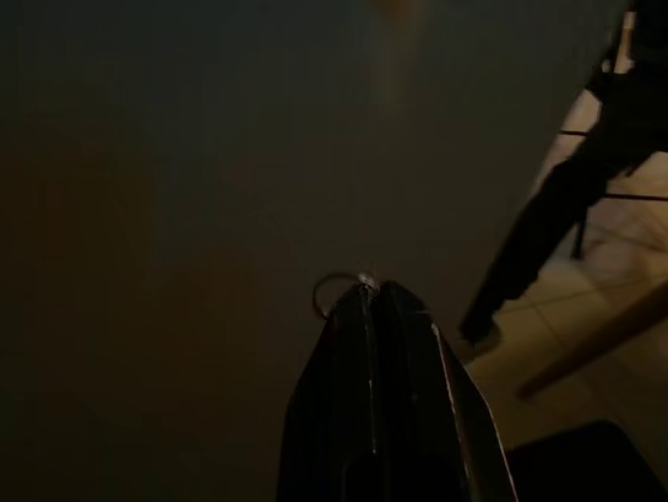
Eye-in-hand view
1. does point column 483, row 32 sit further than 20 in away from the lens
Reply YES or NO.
NO.
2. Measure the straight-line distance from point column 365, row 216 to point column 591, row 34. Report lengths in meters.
Approximately 0.176 m.
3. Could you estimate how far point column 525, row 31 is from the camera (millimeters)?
Estimated at 277 mm.
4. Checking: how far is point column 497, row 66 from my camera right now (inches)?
Somewhere near 11.4 in.
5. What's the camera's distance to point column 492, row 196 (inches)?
14.9 in.
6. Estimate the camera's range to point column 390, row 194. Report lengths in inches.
It's roughly 13.3 in from the lens.
